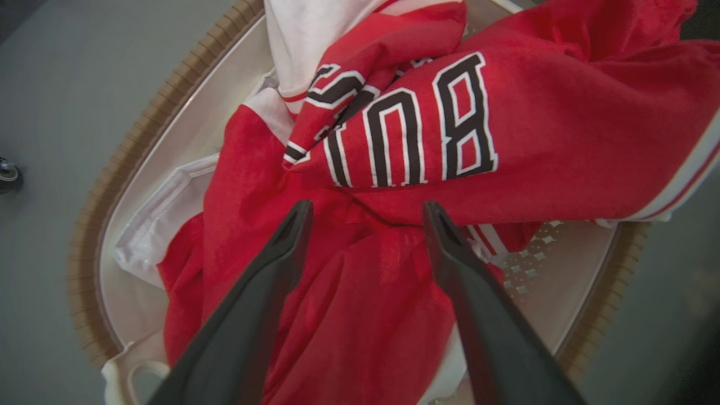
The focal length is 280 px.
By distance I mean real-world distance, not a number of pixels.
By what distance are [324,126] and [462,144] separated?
0.067 metres

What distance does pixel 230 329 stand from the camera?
0.193 ft

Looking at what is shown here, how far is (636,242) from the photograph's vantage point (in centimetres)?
13.4

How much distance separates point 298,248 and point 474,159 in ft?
0.309

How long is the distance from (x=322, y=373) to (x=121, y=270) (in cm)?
11.1

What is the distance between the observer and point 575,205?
127 mm

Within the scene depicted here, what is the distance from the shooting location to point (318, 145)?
0.445 ft

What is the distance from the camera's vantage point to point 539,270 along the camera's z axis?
174mm

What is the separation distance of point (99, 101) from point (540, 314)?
1.338ft

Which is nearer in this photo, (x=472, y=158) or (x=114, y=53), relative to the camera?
(x=472, y=158)

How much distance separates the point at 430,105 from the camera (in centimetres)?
12.8

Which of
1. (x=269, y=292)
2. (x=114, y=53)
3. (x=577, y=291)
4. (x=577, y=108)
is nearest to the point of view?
(x=269, y=292)

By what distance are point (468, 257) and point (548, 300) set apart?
0.118 metres

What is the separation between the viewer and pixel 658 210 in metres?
0.114

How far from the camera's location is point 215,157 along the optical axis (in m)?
0.163

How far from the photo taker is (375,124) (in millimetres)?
129

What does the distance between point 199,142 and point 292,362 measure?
0.128 meters

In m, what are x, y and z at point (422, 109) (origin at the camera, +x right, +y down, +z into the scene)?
(0.028, -0.039, 0.128)

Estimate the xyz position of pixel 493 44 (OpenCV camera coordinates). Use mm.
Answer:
(69, -78, 142)

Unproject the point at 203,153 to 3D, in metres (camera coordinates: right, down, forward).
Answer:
(-0.093, -0.024, 0.160)

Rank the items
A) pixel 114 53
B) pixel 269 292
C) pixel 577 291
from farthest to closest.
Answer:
pixel 114 53
pixel 577 291
pixel 269 292

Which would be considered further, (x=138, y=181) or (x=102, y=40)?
(x=102, y=40)

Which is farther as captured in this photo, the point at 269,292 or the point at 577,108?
the point at 577,108
